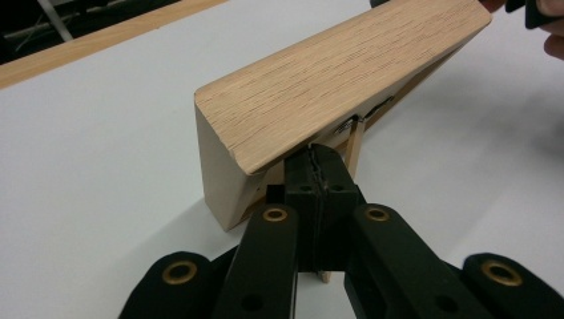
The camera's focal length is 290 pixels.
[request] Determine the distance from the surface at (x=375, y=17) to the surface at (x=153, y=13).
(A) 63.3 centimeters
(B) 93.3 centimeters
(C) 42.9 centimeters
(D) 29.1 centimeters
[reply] C
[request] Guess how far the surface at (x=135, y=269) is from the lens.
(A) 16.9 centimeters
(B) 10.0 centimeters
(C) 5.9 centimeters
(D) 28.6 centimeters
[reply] A
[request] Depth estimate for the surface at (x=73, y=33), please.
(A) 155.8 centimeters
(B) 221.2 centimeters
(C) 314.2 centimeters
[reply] A
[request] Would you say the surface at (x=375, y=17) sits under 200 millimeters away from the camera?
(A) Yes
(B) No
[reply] A
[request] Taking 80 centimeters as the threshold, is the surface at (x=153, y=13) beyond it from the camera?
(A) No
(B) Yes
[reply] A
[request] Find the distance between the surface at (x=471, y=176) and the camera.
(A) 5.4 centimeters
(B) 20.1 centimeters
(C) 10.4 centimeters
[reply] B
